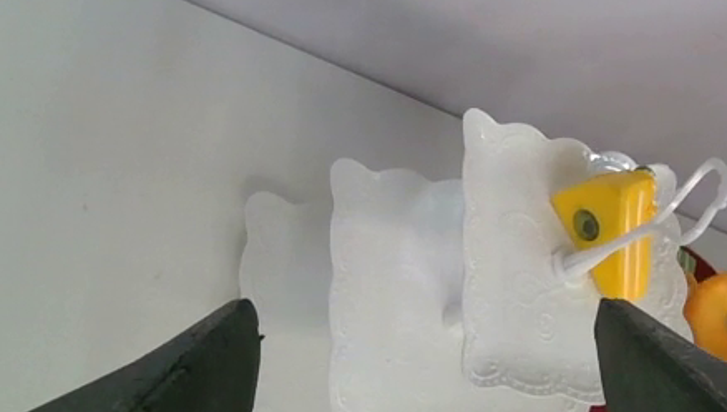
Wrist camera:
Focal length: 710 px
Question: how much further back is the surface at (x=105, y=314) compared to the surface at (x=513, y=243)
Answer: 15.7 cm.

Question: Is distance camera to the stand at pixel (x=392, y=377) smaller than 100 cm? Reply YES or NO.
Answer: YES.

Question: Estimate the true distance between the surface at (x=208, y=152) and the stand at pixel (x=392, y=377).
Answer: 26.3 cm.

